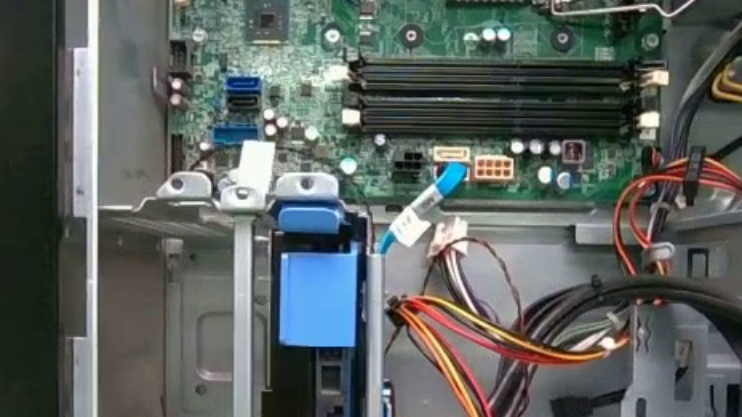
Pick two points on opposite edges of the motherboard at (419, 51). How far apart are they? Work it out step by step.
Actual size ≈ 24.2 cm
Edge pixels: (170, 51), (661, 51)
Apparent size = 661 - 170 = 491 px
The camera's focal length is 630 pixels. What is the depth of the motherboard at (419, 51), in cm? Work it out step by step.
Depth = focal length * actual size / apparent size = 630 * 24.2 / 491 = 31.1 cm
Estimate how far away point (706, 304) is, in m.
0.241
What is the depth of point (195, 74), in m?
0.313
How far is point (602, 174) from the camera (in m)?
0.313
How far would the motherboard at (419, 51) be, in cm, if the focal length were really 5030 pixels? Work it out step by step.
Depth = focal length * actual size / apparent size = 5030 * 24.2 / 491 = 247.9 cm
